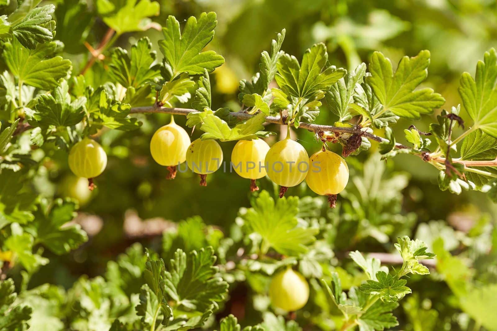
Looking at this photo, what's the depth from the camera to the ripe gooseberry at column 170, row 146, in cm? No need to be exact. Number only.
21
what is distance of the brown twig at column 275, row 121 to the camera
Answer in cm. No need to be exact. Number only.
19
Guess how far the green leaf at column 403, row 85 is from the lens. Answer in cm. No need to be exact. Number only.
18
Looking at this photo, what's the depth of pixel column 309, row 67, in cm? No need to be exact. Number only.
18
